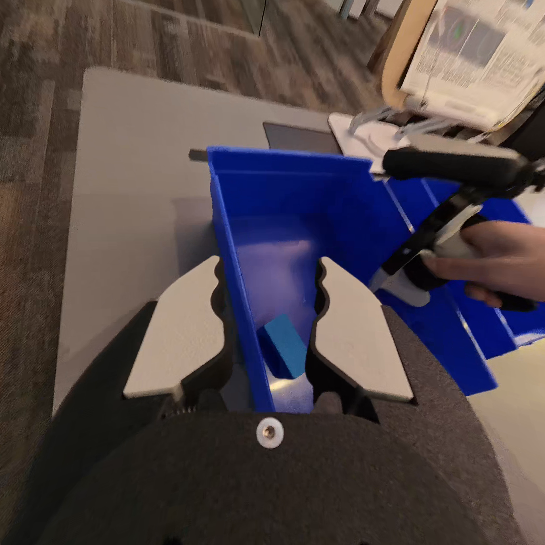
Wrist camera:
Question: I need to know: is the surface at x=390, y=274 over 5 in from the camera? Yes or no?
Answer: Yes.

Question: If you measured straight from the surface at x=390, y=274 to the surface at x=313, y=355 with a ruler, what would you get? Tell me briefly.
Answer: Looks like 8 in.

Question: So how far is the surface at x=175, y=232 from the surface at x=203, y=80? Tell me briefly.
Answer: The distance is about 74 in.

